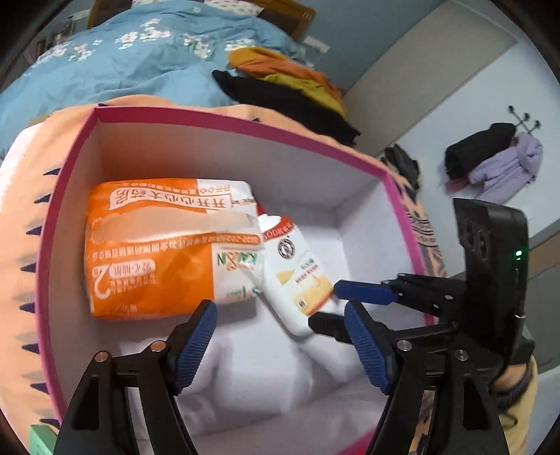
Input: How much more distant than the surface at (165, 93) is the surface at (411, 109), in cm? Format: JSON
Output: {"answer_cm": 89}
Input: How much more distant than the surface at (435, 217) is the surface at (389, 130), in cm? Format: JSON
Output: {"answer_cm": 25}
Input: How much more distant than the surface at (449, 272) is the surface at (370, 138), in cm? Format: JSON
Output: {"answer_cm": 51}
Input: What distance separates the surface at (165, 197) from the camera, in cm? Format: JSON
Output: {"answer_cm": 12}
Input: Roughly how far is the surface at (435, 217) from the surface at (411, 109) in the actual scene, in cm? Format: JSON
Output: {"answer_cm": 91}
